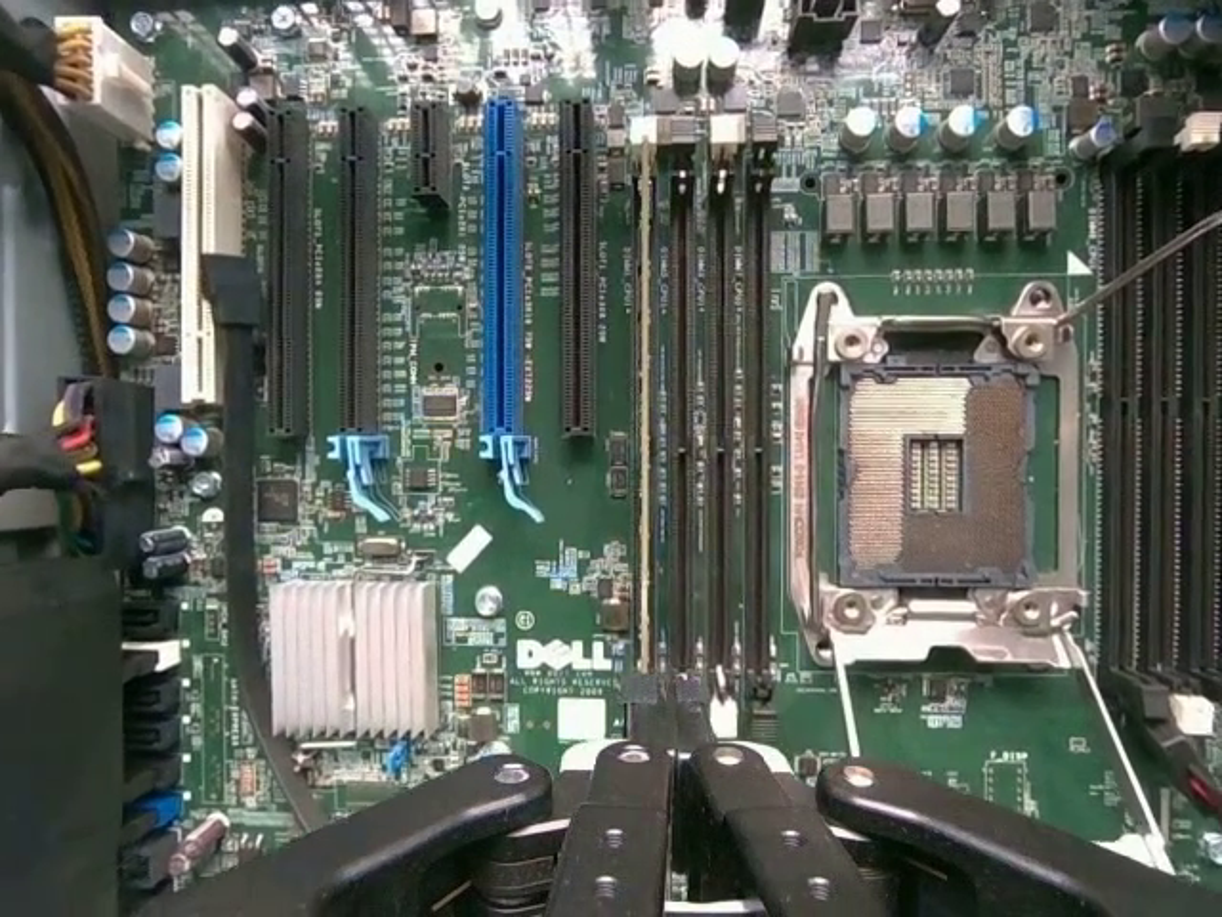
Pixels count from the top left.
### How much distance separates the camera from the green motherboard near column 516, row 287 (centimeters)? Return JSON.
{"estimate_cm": 20.6}

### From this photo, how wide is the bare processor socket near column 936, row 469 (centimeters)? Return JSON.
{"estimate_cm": 7.7}

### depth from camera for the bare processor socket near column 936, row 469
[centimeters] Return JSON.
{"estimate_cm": 20.2}

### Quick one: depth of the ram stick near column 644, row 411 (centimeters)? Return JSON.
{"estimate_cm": 17.9}

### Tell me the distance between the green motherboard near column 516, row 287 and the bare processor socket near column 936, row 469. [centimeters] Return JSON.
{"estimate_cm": 12.4}

